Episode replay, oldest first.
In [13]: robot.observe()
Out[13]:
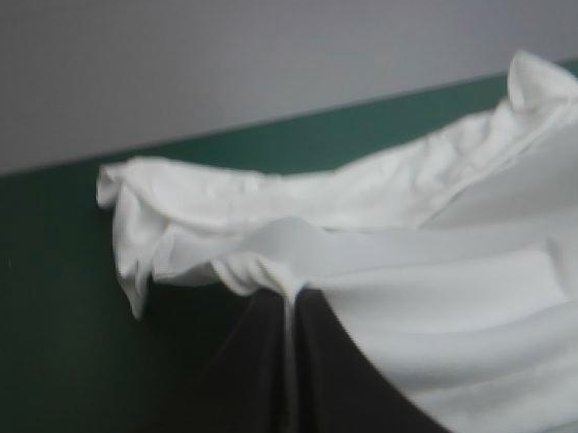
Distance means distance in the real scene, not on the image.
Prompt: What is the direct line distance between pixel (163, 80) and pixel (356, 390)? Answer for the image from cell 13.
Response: 66.9 cm

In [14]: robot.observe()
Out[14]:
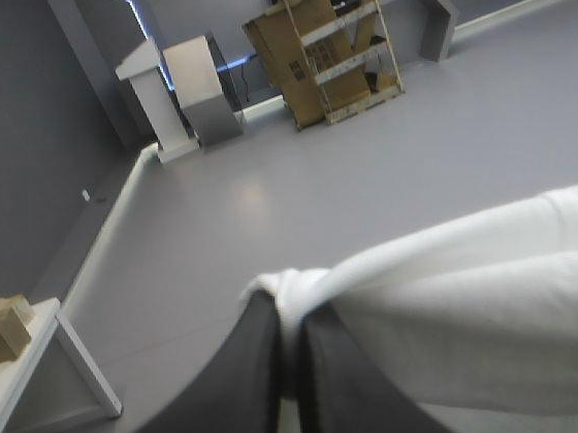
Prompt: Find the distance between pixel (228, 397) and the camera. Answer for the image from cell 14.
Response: 7.6 cm

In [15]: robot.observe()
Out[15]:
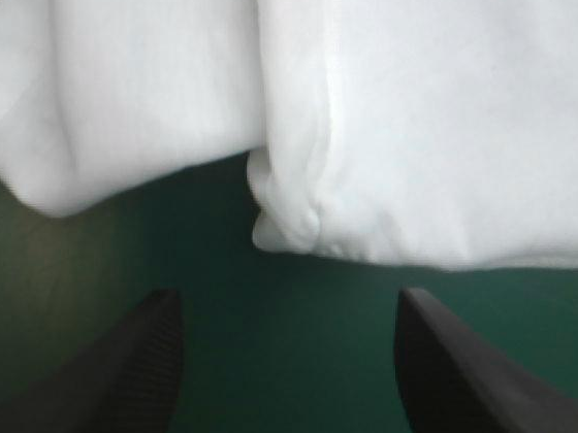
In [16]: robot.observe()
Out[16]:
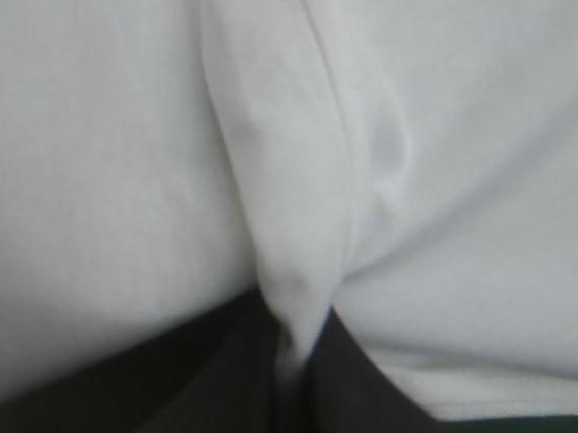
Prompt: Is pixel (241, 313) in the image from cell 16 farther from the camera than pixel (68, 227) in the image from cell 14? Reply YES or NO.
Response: NO

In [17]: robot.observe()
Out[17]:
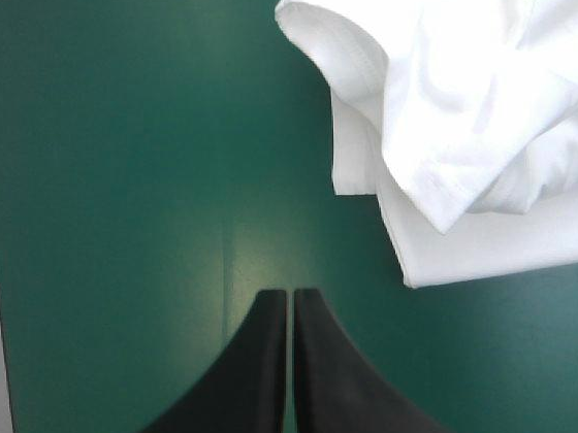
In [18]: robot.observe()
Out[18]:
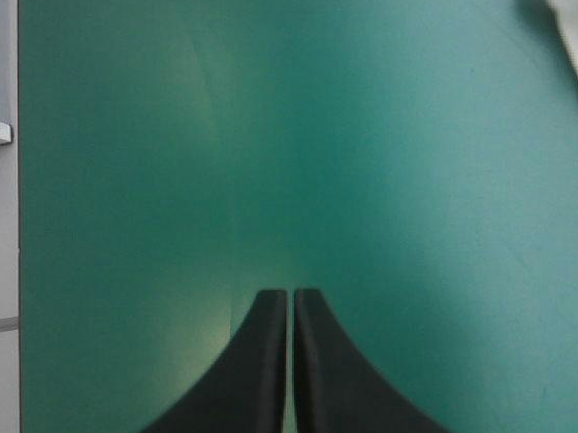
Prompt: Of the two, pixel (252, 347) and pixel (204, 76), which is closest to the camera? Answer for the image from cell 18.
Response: pixel (252, 347)

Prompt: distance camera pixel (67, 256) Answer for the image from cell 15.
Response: 16.1 cm

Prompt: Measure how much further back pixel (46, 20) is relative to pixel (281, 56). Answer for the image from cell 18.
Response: 7.1 cm

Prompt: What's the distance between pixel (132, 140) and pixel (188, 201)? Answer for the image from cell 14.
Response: 277.7 cm

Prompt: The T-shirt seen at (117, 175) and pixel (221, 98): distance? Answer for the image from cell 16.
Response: 2.9 cm

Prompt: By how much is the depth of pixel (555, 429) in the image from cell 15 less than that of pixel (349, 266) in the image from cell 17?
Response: 25.2 cm

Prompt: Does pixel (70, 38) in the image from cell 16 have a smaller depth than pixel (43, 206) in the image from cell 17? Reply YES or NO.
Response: YES

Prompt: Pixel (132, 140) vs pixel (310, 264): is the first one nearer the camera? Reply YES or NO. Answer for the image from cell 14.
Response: NO

